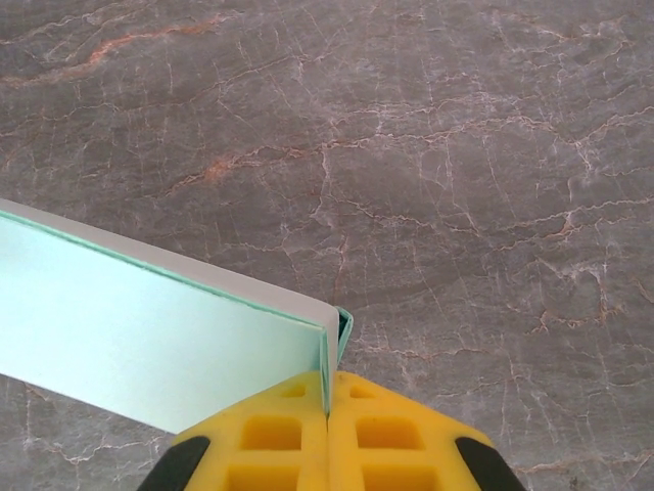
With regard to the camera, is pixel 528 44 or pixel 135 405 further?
pixel 528 44

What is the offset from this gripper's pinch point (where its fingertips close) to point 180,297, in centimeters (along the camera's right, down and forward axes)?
(-3.6, -2.2, 0.0)

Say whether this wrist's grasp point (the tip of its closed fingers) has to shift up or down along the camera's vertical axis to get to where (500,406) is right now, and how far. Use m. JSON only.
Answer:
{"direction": "down", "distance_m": 0.045}

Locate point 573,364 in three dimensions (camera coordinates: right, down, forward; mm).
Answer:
(122, 61, 198)

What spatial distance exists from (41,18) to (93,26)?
3.5 centimetres

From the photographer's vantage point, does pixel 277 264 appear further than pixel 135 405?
Yes

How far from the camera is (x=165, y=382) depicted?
10.2 cm

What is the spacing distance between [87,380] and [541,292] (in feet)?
0.67

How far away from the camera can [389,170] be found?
0.23 metres

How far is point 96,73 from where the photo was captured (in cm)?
24.5

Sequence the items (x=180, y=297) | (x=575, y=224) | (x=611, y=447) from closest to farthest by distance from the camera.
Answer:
(x=180, y=297) → (x=611, y=447) → (x=575, y=224)

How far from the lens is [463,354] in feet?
0.66

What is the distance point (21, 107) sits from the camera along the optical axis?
0.24m

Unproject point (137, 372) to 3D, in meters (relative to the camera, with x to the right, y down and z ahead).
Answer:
(-0.050, 0.034, 0.102)

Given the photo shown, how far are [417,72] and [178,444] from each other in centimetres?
23.7

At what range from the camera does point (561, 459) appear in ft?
0.61

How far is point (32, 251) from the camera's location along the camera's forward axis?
97mm

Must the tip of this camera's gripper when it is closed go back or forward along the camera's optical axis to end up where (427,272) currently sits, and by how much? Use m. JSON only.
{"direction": "forward", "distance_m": 0.118}

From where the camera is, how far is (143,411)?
0.347 feet

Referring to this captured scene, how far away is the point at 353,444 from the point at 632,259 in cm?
21.7

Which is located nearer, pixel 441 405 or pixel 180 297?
pixel 180 297

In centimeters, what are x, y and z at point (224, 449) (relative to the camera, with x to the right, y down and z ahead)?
(-1.6, 3.2, 6.1)

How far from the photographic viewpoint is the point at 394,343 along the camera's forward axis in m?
0.20

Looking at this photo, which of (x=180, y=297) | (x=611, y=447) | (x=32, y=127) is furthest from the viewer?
(x=32, y=127)

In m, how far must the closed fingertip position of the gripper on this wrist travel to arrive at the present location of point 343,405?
0.02

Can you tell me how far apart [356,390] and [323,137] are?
0.18 meters

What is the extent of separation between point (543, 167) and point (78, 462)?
28.7cm
